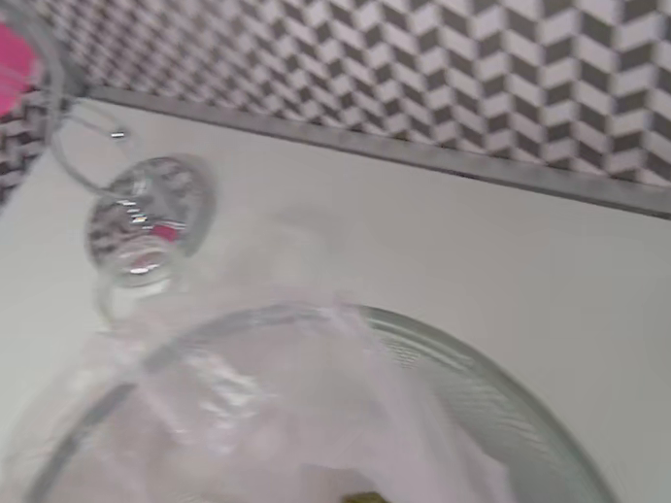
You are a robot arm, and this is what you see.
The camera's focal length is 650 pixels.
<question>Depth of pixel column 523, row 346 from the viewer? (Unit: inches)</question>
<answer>20 inches</answer>
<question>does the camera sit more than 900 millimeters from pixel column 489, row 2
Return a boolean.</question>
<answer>False</answer>
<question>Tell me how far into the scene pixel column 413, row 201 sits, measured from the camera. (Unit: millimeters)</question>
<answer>597 millimeters</answer>
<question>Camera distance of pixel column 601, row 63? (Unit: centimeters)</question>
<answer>47 centimeters</answer>
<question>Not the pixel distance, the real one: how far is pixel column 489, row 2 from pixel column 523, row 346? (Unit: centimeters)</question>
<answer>23 centimeters</answer>
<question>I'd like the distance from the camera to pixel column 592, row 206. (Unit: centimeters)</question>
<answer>56 centimeters</answer>
